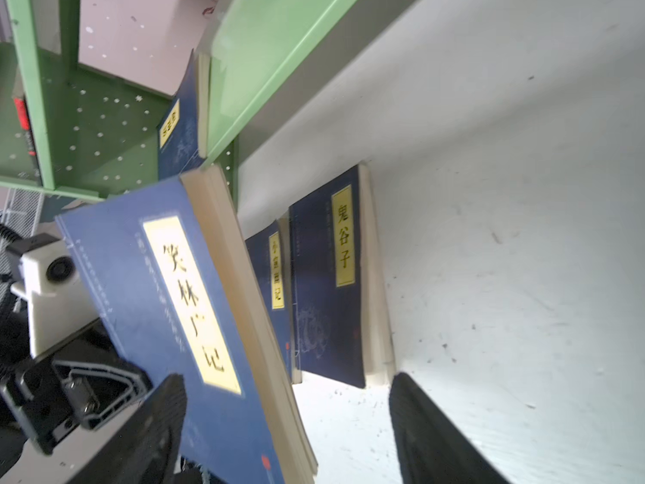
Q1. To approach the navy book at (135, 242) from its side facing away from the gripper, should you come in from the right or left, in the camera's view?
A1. left

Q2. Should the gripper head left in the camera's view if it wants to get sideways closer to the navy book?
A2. yes

